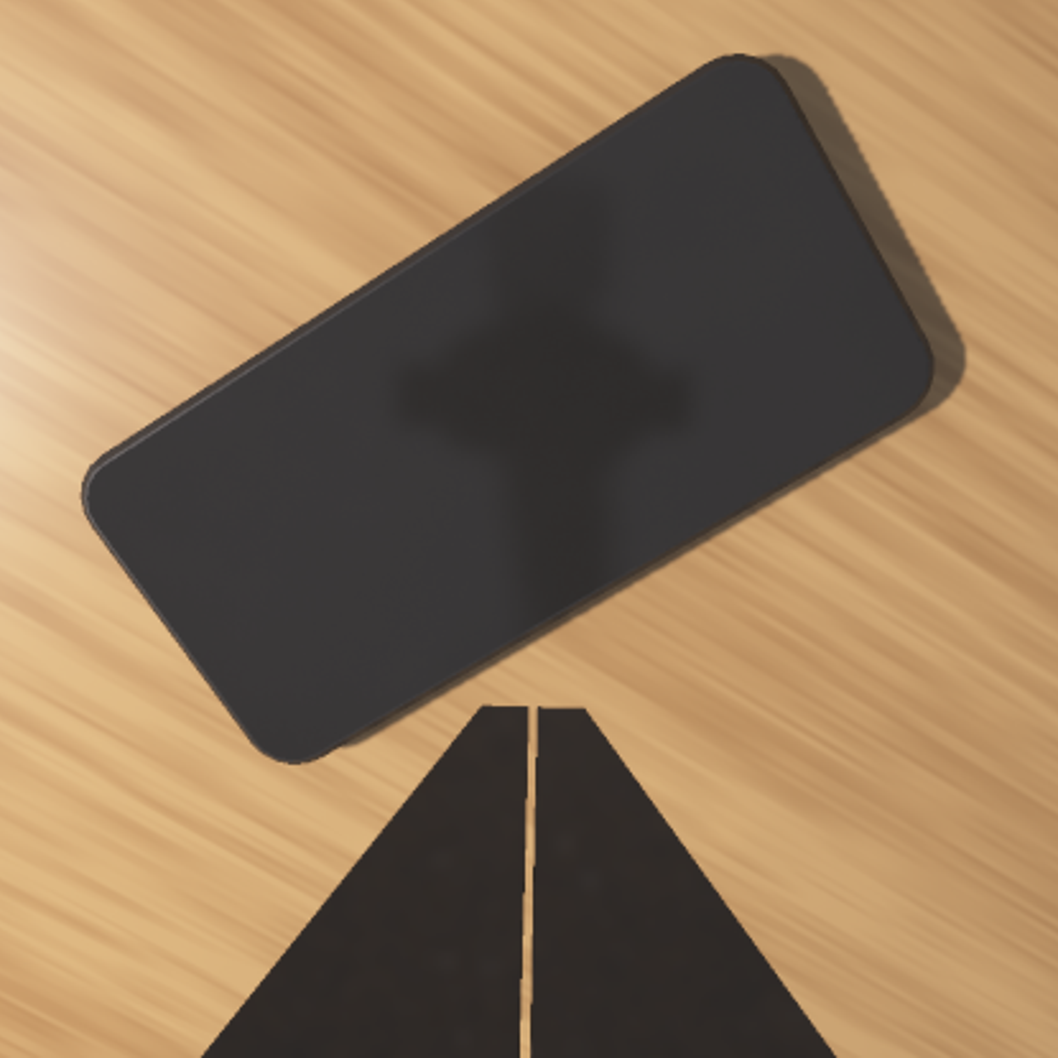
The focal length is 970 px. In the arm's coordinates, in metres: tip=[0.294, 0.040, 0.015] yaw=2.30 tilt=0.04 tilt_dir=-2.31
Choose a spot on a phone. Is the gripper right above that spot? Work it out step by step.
Phone: at (516, 416)
Where the gripper would land: (539, 508)
Offset right in the image ≈ -0.005 m
Offset up in the image ≈ 0.017 m
Image right, in the arm's axes = (cos(yaw), sin(yaw)) = (cos(2.30), sin(2.30)) = (-0.666, 0.746)
Image up, in the arm's axes = (-sin(yaw), cos(yaw)) = (-0.746, -0.666)
Move = offset right × image right + offset up × image up = -0.005 × (-0.666, 0.746) + 0.017 × (-0.746, -0.666) = (-0.009, -0.015) m
Target = tip + move = (0.294, 0.040) + (-0.009, -0.015) = (0.285, 0.025) m
Length of the move = √((-0.009)² + (-0.015)²) = 0.017 m
Lined up (within 0.02 m)? 0.017 < 0.02, so yes
